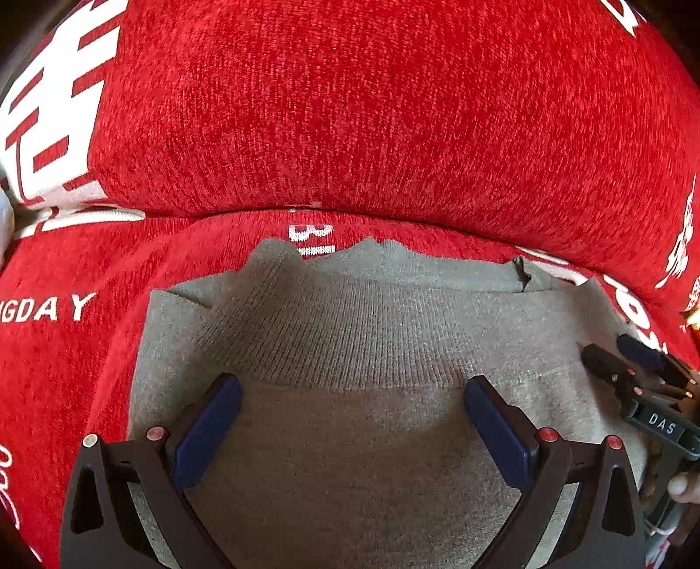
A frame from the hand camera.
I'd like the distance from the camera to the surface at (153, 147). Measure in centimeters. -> 12.5 centimeters
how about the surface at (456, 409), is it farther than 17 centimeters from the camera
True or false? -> false
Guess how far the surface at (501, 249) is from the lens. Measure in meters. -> 0.221 meters
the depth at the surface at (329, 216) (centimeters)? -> 20.8 centimeters
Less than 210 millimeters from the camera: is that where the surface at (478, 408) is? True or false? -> true
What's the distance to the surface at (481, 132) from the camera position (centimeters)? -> 12.6 centimeters
